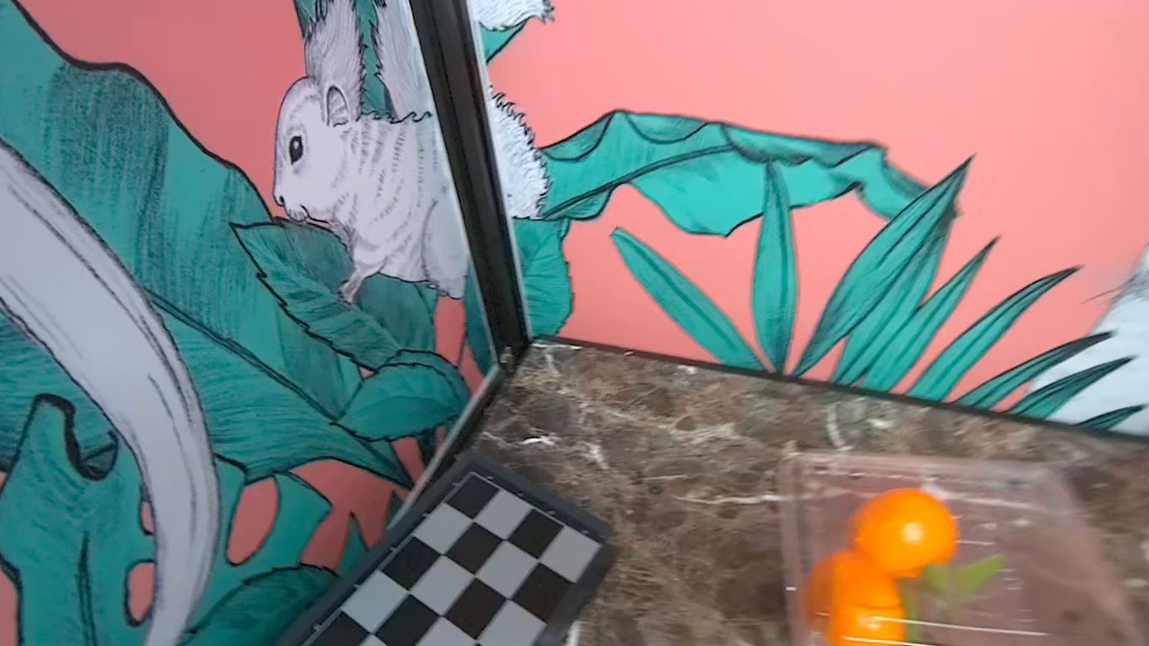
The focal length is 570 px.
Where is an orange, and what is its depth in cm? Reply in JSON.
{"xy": [903, 529], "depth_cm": 32.1}
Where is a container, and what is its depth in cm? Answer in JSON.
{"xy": [1045, 639], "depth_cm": 33.3}
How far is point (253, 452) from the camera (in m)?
0.345
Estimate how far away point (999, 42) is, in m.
0.364
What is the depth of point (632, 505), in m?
0.413
